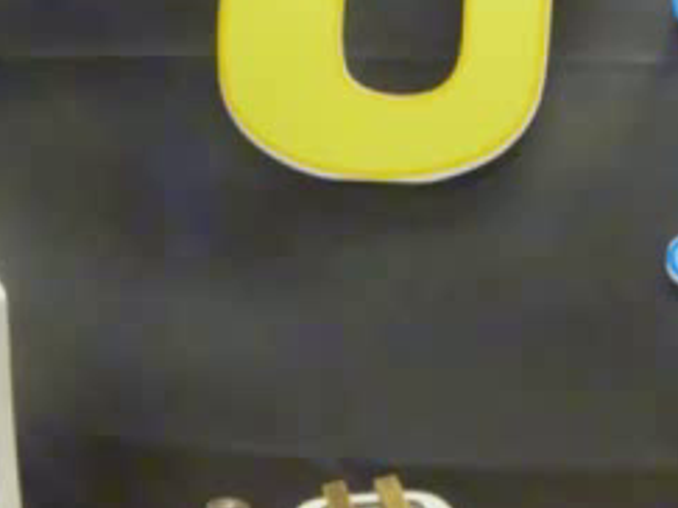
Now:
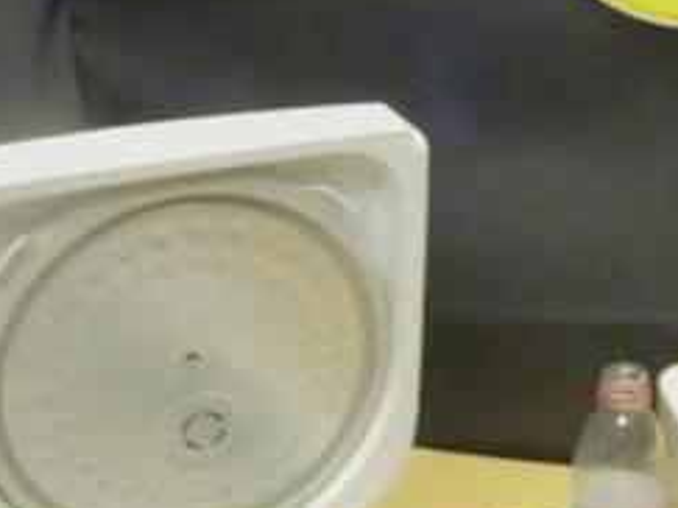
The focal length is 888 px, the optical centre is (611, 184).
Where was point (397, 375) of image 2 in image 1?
[0, 494]
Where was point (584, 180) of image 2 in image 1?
[235, 314]
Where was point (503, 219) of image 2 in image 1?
[165, 349]
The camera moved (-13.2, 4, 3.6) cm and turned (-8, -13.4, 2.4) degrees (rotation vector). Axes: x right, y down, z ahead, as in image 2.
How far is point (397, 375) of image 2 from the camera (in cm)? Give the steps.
Match in image 1: (0, 494)
Lens distortion: too large to triangulate
Estimated depth ≈ 46.5 cm
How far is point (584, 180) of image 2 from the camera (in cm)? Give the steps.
Match in image 1: (235, 314)
Lens distortion: too large to triangulate
Estimated depth ≈ 80.0 cm
